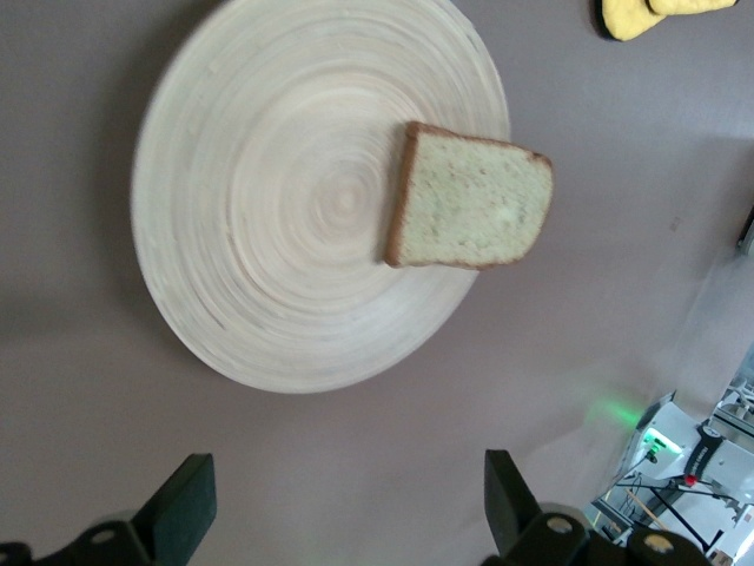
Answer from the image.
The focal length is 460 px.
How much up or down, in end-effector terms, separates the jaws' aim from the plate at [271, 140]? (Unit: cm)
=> Up: 14.6 centimeters.
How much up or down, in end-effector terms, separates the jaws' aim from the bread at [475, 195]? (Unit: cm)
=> Up: 12.0 centimeters.
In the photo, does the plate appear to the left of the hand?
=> Yes.
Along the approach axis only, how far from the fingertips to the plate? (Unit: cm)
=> 14.5 centimeters.
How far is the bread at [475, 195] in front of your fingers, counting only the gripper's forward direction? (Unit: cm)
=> 22.5 centimeters.
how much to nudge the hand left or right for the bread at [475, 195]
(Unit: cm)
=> Right: 8.8 centimeters.
